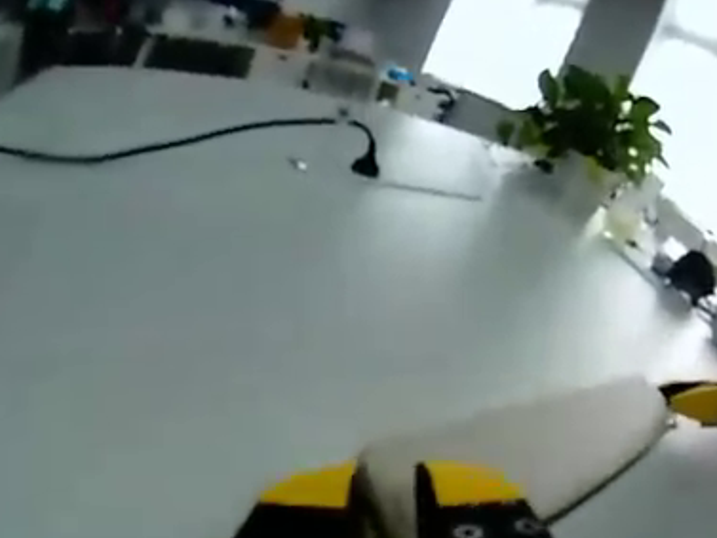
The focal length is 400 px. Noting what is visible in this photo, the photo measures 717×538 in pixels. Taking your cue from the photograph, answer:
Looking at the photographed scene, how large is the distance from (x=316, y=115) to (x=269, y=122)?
1.170 feet

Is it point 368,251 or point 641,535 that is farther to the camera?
point 368,251

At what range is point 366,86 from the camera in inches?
99.51

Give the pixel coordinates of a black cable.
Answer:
[156,147]

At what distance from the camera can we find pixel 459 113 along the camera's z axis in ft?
7.81

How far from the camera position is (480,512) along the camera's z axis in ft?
0.26

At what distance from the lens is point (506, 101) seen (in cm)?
307.8

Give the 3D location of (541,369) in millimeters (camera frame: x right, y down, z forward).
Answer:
(129, 71, 255)

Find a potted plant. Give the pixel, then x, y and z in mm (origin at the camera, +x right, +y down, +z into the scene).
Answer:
[592, 122], at (549, -360, 787)

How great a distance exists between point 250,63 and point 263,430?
3073 millimetres

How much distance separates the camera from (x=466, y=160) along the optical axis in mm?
811

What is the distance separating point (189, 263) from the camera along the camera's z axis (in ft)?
0.77

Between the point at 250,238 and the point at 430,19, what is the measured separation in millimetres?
4613

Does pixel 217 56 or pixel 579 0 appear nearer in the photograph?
pixel 579 0

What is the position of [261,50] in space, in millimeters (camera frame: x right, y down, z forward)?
(-683, -1482, 2362)

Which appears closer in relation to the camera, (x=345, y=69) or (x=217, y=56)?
(x=345, y=69)

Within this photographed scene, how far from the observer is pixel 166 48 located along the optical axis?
2.83 metres

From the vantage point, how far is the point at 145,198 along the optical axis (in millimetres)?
281

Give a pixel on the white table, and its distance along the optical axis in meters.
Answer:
(156, 331), 0.180 meters

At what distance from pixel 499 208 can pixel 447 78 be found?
3684 millimetres
